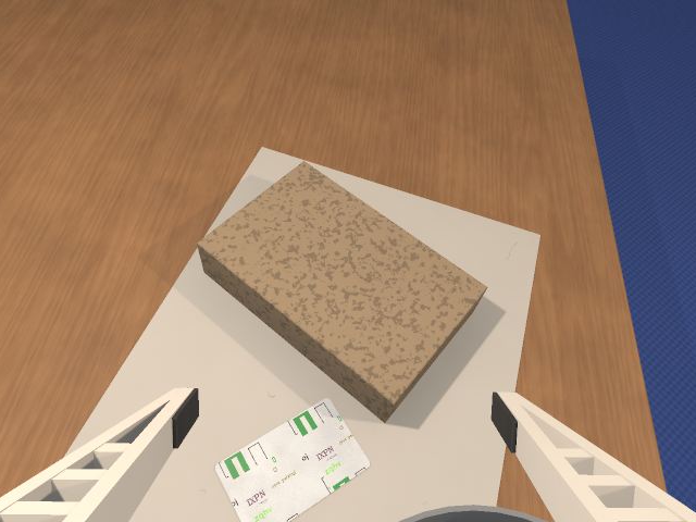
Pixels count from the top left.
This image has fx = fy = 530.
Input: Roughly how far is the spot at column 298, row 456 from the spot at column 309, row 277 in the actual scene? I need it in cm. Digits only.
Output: 12
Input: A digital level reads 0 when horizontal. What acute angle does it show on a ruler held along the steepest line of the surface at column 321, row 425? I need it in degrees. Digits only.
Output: 0
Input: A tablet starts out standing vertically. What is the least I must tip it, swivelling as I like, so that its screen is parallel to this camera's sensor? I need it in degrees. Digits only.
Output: 56
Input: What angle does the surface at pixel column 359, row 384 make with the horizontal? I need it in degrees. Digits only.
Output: 90
